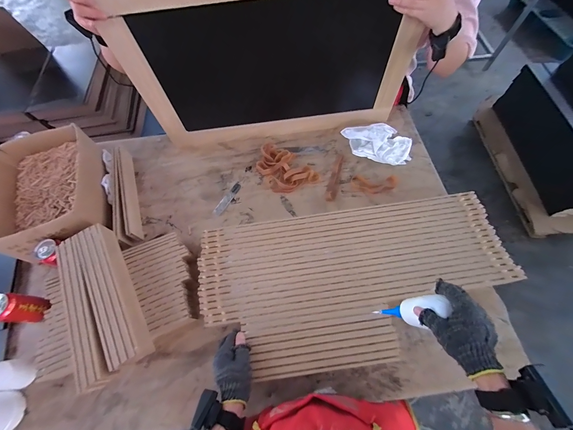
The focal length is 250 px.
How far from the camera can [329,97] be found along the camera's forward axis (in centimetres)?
95.4

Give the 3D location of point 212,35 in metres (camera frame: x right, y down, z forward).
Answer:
(-0.197, -0.477, 0.661)

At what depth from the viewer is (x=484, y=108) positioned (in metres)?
1.81

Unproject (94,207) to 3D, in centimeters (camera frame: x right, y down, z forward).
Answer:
(-54.3, -2.1, 70.3)

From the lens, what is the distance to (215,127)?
86.3cm

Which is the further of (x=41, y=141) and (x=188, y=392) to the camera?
(x=41, y=141)

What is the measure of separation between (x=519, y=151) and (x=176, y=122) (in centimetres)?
195.1

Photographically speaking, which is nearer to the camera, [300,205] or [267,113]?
[300,205]

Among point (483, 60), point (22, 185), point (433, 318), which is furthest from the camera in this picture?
point (483, 60)

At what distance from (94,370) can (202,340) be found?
0.22m

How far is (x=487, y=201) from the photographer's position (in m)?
1.85

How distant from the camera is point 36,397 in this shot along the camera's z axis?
595 millimetres

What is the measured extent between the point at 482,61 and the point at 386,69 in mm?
2078

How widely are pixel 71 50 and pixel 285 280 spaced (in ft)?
8.29

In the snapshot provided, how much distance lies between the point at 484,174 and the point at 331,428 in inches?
84.73

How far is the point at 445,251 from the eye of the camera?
63.1 cm

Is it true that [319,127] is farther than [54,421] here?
Yes

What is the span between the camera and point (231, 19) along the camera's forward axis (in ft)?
2.16

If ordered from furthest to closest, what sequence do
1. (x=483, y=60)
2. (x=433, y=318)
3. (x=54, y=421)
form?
1. (x=483, y=60)
2. (x=54, y=421)
3. (x=433, y=318)

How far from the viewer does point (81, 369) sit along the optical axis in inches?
19.71

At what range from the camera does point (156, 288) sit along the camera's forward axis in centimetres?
63.0

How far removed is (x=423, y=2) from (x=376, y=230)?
21.51 inches

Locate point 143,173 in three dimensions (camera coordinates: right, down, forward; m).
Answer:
(-0.494, -0.142, 0.856)
